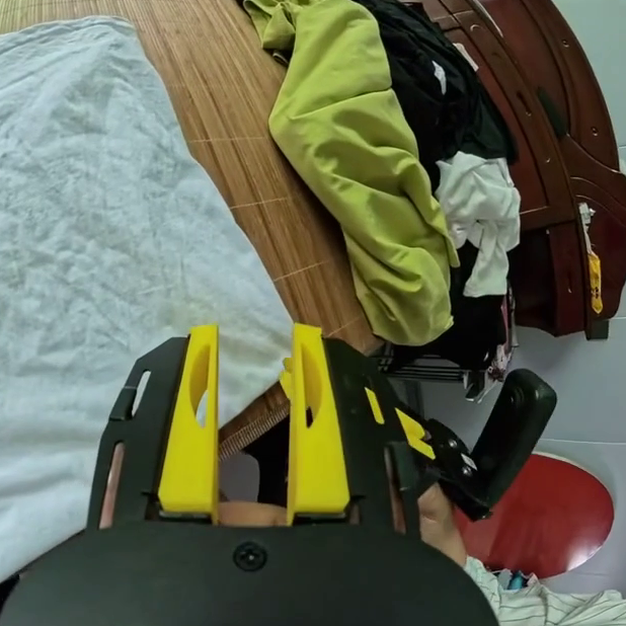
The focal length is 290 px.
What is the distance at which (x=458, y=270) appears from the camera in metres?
0.668

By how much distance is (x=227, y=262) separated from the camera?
24.9cm

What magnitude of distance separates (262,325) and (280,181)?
0.611 feet

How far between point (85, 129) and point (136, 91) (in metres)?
0.074

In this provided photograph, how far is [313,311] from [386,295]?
0.109 metres

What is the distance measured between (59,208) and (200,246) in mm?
124

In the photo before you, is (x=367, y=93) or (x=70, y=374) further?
(x=367, y=93)

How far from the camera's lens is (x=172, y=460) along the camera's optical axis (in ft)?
0.199

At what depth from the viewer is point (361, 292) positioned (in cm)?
39.4

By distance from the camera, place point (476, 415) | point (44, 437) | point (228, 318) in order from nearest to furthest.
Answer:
1. point (44, 437)
2. point (228, 318)
3. point (476, 415)

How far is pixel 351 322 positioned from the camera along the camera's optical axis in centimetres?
38.8

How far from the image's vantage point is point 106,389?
0.561ft

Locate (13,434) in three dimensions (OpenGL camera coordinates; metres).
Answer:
(-0.209, -0.086, -0.114)

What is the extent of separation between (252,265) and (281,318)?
5.8 centimetres

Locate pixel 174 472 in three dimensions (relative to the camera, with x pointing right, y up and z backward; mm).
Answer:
(-33, -40, -58)

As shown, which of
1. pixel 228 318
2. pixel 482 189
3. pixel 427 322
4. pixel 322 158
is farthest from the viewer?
pixel 482 189

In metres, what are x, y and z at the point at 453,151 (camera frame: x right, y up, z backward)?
(0.327, 0.354, -0.554)

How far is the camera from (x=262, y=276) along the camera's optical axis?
271mm

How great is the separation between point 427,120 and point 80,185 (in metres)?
0.603

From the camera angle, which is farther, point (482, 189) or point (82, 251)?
point (482, 189)

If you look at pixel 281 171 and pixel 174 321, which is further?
pixel 281 171

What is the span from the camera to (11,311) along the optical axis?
12.5 centimetres

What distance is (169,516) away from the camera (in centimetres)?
5.0
